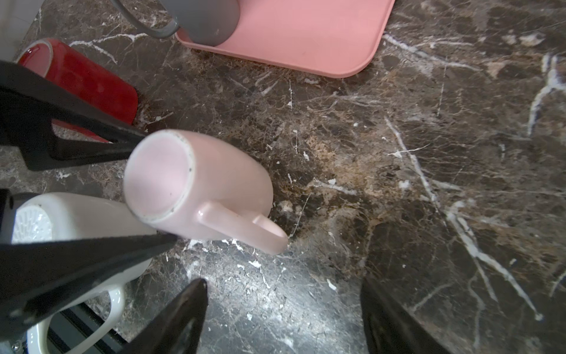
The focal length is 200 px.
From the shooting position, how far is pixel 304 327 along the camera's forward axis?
172 mm

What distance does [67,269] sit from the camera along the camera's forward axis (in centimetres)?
8.1

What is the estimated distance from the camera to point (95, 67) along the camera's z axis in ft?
0.788

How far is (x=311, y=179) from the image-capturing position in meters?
0.196

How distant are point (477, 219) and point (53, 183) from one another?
51.8cm

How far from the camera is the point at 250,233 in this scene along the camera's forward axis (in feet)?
0.428

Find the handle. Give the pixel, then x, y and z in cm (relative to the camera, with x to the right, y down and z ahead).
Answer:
[245,226], at (-2.4, 3.1, 12.8)

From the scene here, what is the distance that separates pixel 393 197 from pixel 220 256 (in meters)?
0.175

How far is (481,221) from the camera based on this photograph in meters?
0.155

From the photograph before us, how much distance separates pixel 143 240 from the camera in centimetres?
10.9

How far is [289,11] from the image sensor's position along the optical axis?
9.49 inches

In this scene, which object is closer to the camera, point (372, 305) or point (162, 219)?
point (372, 305)

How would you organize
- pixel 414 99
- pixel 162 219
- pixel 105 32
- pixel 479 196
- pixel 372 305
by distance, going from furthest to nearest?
1. pixel 105 32
2. pixel 414 99
3. pixel 479 196
4. pixel 162 219
5. pixel 372 305

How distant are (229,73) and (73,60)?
168 millimetres

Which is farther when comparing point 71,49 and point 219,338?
point 71,49

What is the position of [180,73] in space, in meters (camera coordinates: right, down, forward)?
(-0.142, -0.132, 0.273)

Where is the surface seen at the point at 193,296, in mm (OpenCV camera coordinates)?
(-38, 48, 84)

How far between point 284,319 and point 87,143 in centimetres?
20.5
